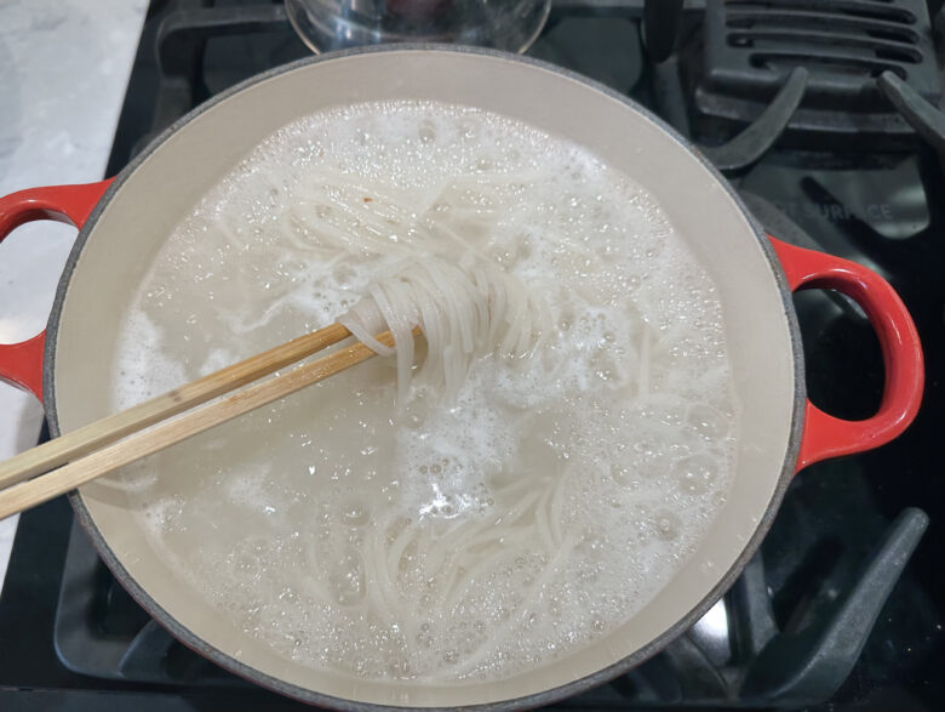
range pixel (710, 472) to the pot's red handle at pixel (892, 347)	79 mm
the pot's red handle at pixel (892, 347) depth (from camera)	355 mm
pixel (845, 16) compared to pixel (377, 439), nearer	pixel (377, 439)
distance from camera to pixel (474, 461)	376 mm
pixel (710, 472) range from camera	381 mm
